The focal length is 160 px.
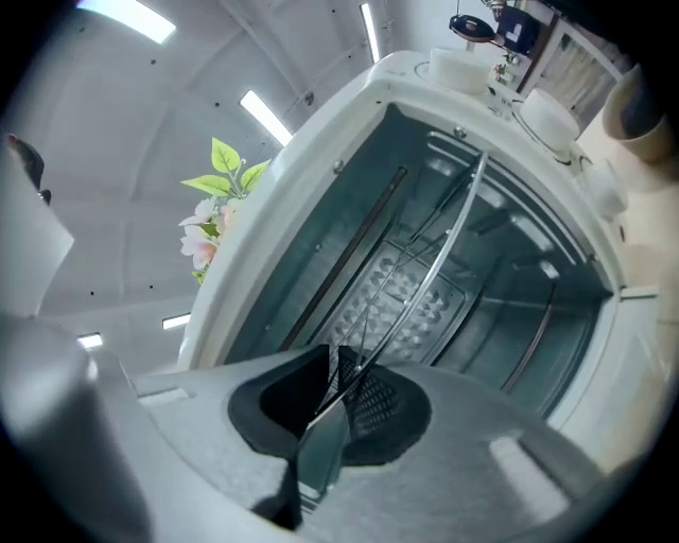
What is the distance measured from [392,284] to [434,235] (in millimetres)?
128

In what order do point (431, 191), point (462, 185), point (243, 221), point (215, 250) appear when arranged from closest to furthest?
point (243, 221) < point (462, 185) < point (431, 191) < point (215, 250)

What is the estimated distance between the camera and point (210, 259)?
16.6 cm

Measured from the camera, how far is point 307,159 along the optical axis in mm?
66

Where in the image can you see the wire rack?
(444,252)

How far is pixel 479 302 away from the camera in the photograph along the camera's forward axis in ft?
0.667

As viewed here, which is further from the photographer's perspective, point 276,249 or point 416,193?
point 416,193

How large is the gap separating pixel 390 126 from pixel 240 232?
4.06 inches

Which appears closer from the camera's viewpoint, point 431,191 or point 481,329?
point 431,191

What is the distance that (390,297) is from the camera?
28.6cm

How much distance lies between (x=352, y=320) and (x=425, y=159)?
0.905 feet

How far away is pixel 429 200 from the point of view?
13.1 centimetres

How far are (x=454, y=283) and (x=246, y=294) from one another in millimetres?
322

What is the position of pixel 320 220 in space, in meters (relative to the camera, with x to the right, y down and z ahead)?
(-0.008, -0.027, 0.086)

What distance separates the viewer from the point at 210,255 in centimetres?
16.4

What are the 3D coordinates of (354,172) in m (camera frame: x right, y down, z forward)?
(0.011, -0.054, 0.083)

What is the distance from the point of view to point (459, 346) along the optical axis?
0.639ft

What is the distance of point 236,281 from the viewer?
7.0cm
